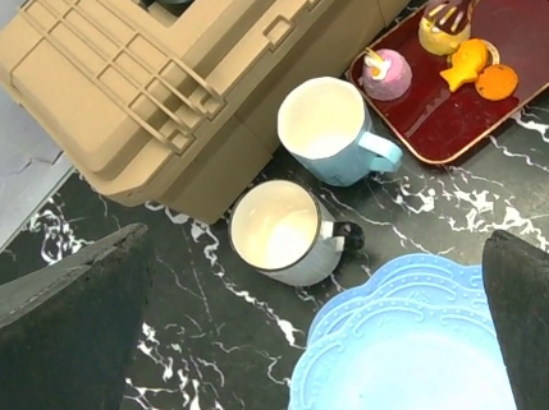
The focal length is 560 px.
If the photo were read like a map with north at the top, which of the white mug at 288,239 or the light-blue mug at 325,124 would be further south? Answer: the white mug
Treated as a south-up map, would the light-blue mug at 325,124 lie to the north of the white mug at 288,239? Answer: no
